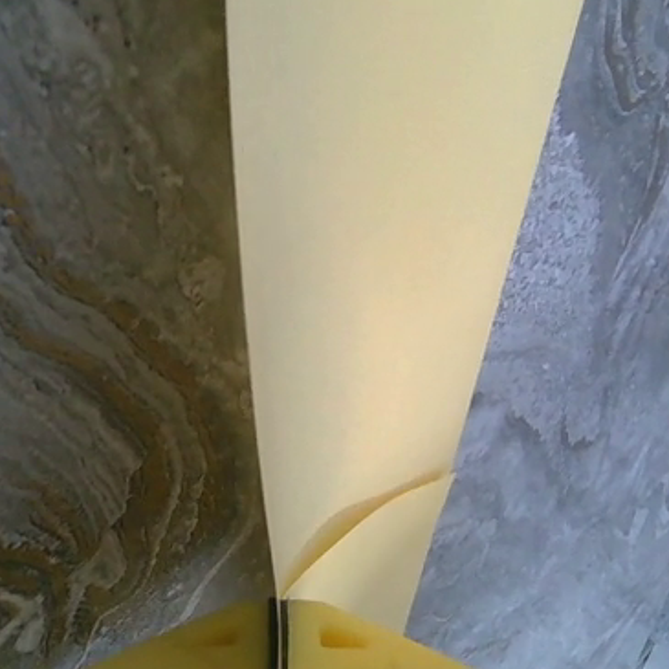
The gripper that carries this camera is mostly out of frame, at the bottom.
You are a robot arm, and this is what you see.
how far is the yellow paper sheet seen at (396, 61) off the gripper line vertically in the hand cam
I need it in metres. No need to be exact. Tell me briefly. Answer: 0.07m up.
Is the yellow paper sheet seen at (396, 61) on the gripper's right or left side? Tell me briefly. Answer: From what I can see, right.
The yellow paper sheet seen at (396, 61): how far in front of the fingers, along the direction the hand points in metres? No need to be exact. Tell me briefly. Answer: Roughly 0.03m.
